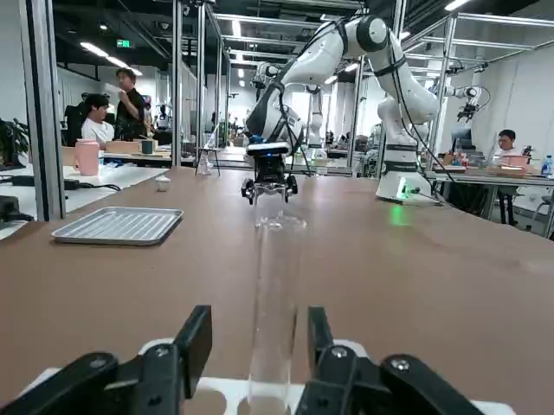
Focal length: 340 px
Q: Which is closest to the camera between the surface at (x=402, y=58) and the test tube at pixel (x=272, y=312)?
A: test tube at pixel (x=272, y=312)
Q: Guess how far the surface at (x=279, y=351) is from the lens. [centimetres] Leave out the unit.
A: 14.3
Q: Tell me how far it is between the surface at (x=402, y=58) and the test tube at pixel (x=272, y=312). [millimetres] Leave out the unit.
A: 1136
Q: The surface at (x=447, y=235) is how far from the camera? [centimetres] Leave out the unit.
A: 81.8
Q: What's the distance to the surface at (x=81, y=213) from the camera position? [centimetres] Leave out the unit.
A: 79.3
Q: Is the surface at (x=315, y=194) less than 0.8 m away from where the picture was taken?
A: no
